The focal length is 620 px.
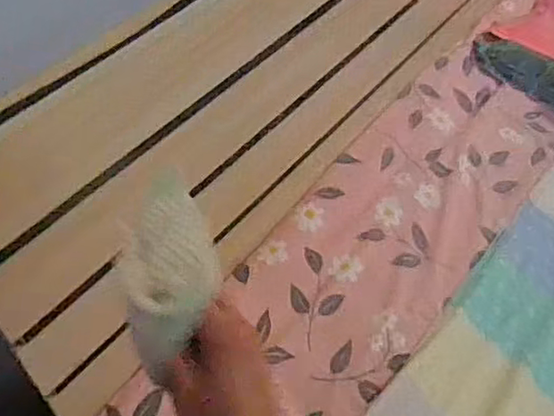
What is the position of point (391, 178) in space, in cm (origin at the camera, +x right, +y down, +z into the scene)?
(18.4, -5.2, 103.7)

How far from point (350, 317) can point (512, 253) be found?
289 mm

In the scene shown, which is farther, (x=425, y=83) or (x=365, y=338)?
(x=425, y=83)

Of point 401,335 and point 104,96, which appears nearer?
point 104,96

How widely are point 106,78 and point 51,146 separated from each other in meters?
0.083

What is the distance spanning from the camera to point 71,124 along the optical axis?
558mm

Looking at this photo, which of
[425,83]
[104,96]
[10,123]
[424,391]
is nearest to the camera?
[10,123]

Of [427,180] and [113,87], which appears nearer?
[113,87]

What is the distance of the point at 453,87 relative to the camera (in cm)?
116.3

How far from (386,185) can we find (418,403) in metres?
0.333

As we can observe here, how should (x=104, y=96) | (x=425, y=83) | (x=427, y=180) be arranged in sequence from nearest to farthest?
(x=104, y=96) < (x=427, y=180) < (x=425, y=83)

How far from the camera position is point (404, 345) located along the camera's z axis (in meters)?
0.908

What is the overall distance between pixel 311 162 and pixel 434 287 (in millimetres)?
267

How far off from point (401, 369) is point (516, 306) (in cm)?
20.9

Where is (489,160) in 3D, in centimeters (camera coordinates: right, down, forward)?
(35.8, -8.7, 109.0)

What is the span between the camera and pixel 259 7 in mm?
690

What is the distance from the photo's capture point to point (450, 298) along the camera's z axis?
37.70 inches

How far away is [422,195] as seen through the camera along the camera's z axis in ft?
3.382

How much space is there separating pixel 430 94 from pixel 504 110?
14.1 cm

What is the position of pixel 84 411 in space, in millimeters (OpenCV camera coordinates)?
(-255, 263, 831)

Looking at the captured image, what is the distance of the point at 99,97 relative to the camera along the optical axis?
56.8cm

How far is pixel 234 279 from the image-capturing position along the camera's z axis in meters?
0.934

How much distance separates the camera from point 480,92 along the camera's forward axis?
3.852ft
